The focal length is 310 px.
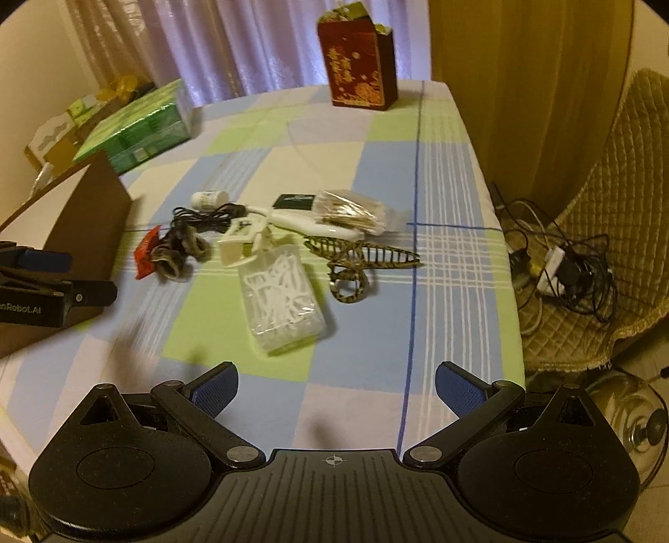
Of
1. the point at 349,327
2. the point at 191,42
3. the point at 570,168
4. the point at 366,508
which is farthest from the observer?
the point at 191,42

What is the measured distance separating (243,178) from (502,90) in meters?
0.581

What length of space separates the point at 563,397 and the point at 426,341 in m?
0.165

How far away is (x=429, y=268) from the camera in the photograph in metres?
0.272

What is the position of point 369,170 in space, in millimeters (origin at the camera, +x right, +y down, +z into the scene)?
(46, -148, 369)

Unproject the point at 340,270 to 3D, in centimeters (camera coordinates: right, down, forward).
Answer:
(0.7, -1.8, 29.0)

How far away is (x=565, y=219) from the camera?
65.1 centimetres

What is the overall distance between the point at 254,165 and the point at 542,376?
0.659 metres

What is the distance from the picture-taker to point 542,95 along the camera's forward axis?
484 millimetres

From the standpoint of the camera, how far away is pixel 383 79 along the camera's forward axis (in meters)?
0.419

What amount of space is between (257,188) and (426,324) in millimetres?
276

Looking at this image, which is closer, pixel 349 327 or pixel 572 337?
pixel 349 327

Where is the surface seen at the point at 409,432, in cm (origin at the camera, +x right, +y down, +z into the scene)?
(5.3, 9.8, 19.5)

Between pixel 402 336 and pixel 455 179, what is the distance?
21.7 cm

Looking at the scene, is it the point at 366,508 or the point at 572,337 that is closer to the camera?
the point at 366,508

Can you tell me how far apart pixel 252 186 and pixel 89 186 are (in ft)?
0.776

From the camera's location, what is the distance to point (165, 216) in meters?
0.392

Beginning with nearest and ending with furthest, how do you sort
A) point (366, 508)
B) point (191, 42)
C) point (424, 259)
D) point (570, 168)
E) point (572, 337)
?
point (366, 508) < point (424, 259) < point (572, 337) < point (570, 168) < point (191, 42)

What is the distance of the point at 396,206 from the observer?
1.067ft

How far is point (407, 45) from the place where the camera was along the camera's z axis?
3.408ft

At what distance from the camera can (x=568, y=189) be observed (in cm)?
66.0

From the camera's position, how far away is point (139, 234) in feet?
1.259

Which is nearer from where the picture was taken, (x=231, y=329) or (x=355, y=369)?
(x=355, y=369)
